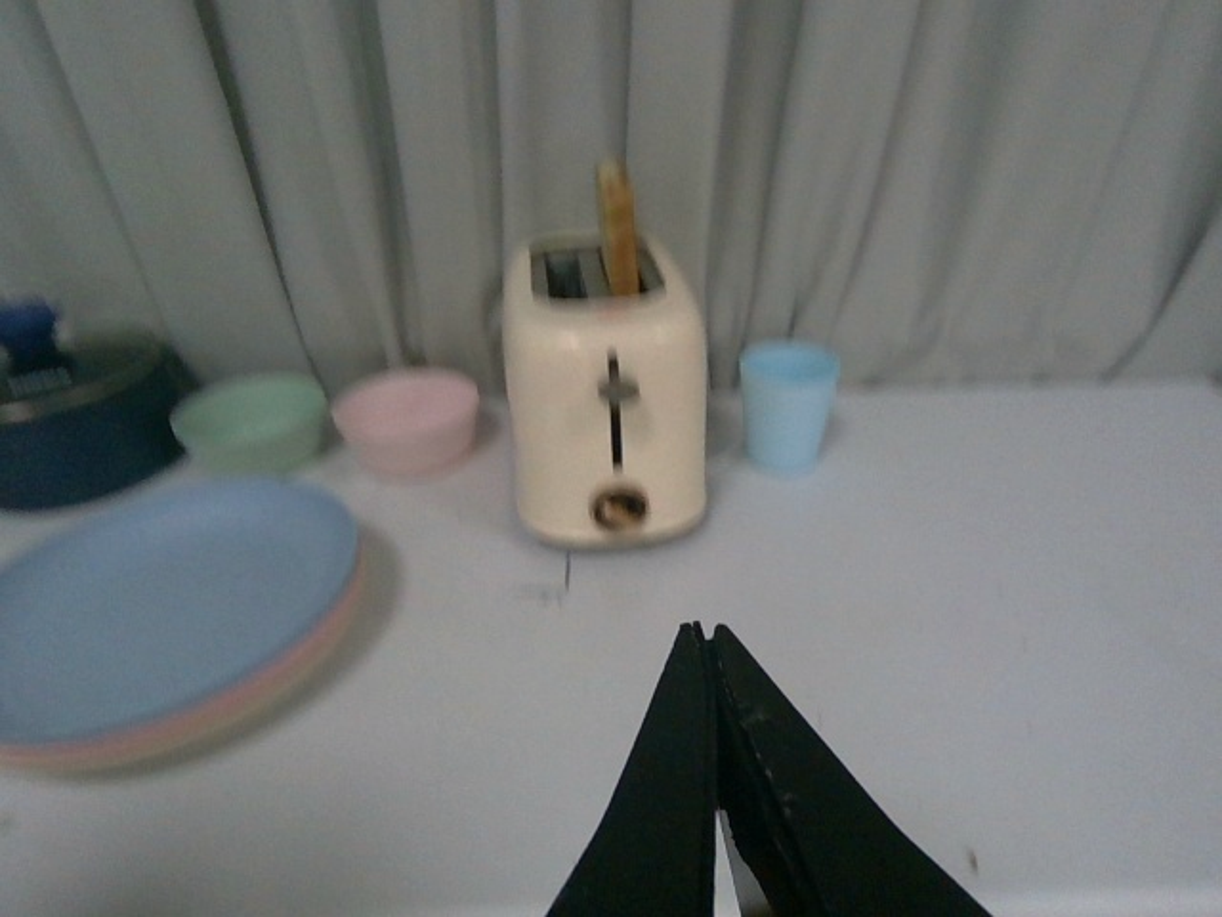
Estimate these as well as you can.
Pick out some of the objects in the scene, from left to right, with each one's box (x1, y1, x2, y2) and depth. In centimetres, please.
- blue plate: [0, 480, 359, 758], 48.2 cm
- gray curtain: [0, 0, 1222, 392], 61.1 cm
- green bowl: [170, 373, 328, 474], 67.8 cm
- pink bowl: [332, 369, 479, 478], 68.0 cm
- cream toaster: [504, 235, 708, 548], 43.8 cm
- bread slice: [596, 160, 640, 296], 49.3 cm
- light blue cup: [739, 340, 840, 476], 55.7 cm

